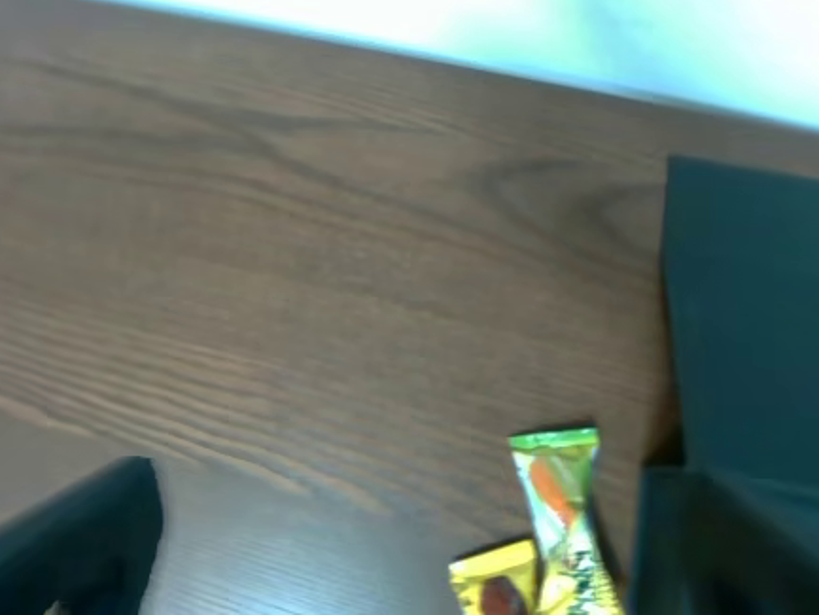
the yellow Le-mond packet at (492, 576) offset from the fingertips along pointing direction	19.3 centimetres
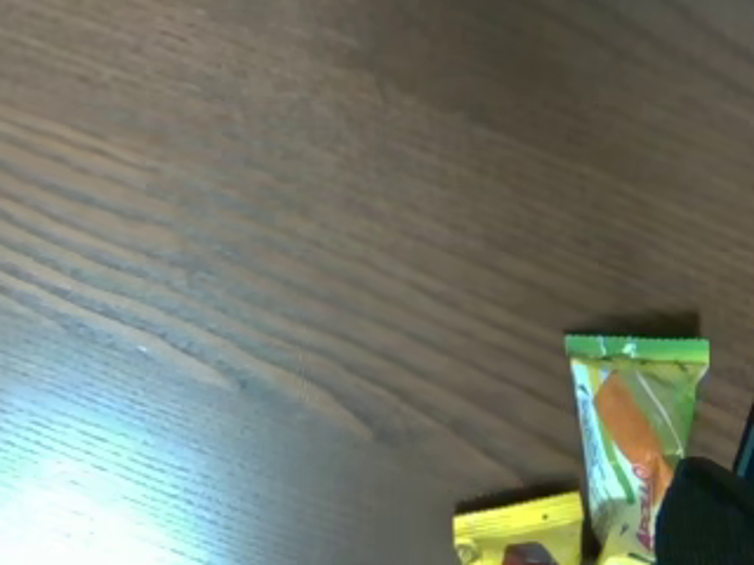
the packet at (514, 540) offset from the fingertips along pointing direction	15.4 centimetres
